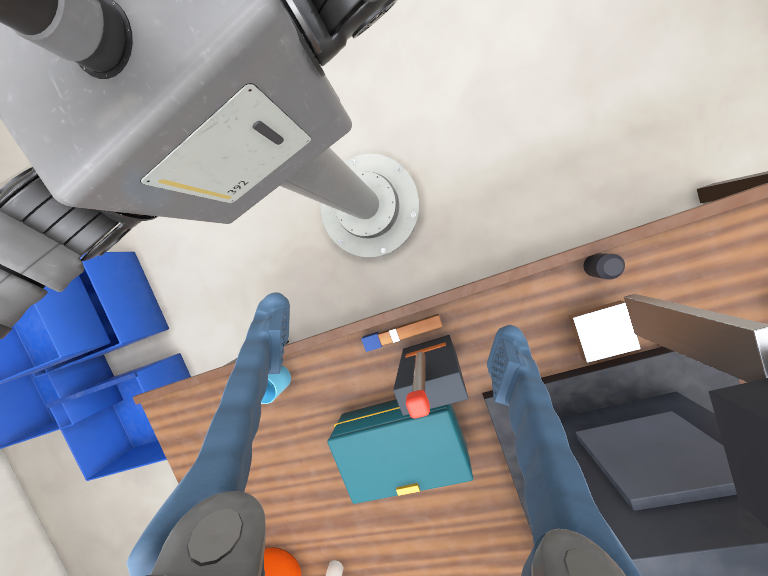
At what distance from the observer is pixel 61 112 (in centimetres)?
27.9

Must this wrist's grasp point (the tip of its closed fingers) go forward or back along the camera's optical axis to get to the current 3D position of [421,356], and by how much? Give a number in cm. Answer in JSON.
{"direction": "forward", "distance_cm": 41.2}

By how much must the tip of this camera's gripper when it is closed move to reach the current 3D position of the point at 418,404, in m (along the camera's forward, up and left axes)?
(0.238, -0.146, -0.046)

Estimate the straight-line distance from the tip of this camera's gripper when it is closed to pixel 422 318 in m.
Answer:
0.622

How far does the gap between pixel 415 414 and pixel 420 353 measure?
195mm

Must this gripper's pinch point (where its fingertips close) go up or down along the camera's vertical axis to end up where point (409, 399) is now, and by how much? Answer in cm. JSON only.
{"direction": "down", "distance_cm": 14.1}

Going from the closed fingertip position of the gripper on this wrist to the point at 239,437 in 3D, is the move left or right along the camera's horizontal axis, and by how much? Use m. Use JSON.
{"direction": "left", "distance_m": 0.046}

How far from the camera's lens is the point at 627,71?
4.156 feet

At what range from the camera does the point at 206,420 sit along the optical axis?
952 millimetres

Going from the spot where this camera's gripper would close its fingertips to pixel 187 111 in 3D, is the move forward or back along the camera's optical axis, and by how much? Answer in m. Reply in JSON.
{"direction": "forward", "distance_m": 0.107}

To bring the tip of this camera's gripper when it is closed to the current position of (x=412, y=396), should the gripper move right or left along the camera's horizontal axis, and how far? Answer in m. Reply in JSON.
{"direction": "right", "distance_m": 0.039}

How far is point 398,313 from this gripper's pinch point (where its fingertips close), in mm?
606

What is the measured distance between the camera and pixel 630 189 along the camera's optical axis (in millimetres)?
1332

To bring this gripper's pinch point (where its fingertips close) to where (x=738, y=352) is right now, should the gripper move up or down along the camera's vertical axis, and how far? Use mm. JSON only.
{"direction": "down", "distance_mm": 54}

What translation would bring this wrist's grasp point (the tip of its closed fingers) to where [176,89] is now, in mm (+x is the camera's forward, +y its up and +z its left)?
(86, 213, 199)

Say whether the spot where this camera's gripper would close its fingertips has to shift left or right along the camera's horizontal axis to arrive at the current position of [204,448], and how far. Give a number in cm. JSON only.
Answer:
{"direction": "left", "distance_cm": 5.3}

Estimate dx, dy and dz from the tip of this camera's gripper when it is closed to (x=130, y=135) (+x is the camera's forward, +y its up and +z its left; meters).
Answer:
(0.101, 0.178, 0.256)

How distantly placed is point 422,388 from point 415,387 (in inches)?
0.45

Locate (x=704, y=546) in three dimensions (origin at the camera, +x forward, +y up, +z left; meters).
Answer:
(0.400, -0.372, -0.461)
